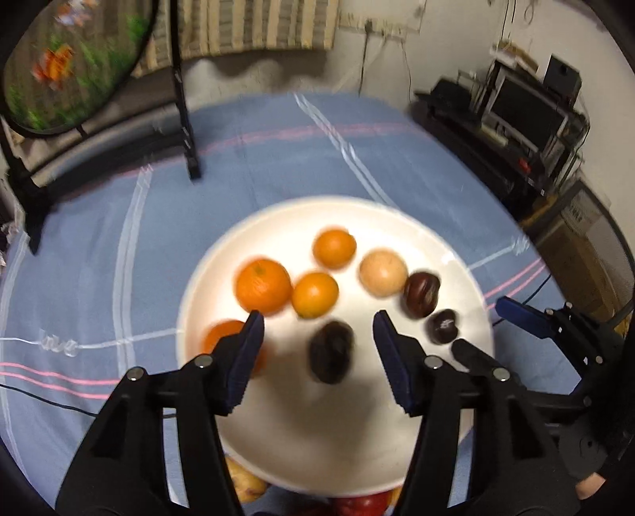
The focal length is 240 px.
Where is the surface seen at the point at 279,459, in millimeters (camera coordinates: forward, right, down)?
(114, -24, 135)

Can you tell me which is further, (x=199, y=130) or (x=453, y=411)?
(x=199, y=130)

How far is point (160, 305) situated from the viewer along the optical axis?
18.6 centimetres

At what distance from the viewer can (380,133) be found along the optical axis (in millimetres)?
377

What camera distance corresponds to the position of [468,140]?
0.800m

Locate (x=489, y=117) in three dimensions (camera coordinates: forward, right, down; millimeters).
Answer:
(976, 987, -772)

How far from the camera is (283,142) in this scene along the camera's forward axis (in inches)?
13.29

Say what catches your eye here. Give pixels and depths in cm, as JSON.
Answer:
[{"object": "blurred dark brown fruit", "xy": [331, 351], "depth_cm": 14.2}, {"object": "pale round fruit", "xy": [383, 272], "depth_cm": 19.8}, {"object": "white plate", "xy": [302, 429], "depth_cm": 14.1}]

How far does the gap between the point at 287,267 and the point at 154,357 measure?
14.7 centimetres

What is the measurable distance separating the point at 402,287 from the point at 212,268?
0.520ft

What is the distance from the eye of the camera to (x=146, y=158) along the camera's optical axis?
1.056 feet

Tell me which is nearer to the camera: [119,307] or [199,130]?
[119,307]

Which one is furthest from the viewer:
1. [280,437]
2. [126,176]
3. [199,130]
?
[199,130]

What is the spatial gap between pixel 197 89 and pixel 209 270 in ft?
2.958

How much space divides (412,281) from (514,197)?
85.7 cm

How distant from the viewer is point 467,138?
2.628 feet

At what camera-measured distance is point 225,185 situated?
0.944 ft

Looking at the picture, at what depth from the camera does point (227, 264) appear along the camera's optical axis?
193 mm
